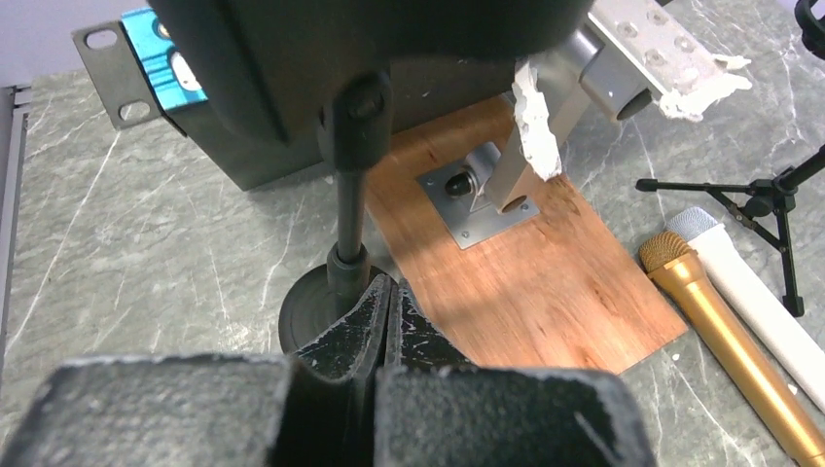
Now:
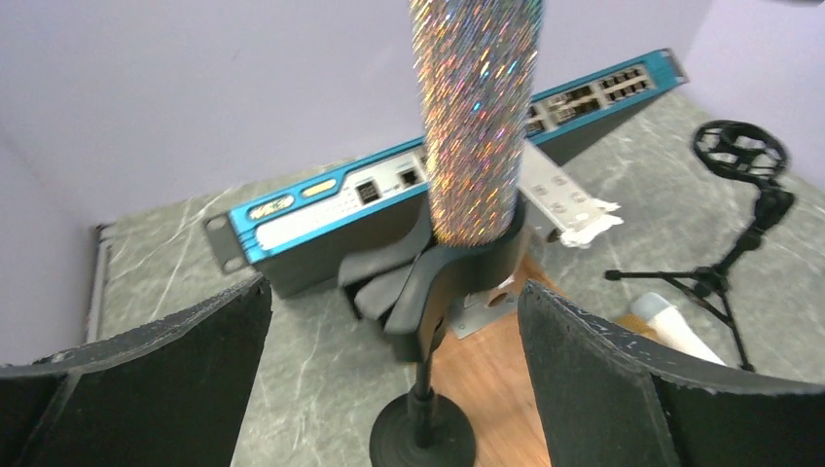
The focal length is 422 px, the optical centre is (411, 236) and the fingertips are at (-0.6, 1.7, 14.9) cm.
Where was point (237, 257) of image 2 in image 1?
[141, 100]
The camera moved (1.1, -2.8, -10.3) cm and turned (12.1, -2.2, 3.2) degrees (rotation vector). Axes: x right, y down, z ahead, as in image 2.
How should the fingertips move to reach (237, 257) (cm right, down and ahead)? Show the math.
In image 1: (141, 100)
Lens distortion: small
Without the rotation = (141, 100) rotated by (-12.1, 2.2, -3.2) degrees = (169, 209)
Shift in x = 169 − 237 = -68 px
Pixels from centre = 169 − 411 = -242 px
Depth = (focal length × move right − pixels from centre × move ahead) / shift = (422 × 1.1 − (-242) × (-10.3)) / (-68) = (464.2 − 2492.6) / (-68) = -2028.4 / (-68) = 29.8 cm
Right of the camera = (x − centre x) × depth / focal length = (237 − 411) × 29.8 / 422 = -12.3 cm
Down from the camera = (y − centre y) × depth / focal length = (257 − 236) × 29.8 / 422 = 1.5 cm
Offset = (right, down, depth) − fingertips = (-12.3, 1.5, 29.8) − (-0.6, 1.7, 14.9) = (-11.7, -0.2, 14.9) cm
Is that point where the fingertips would close? no
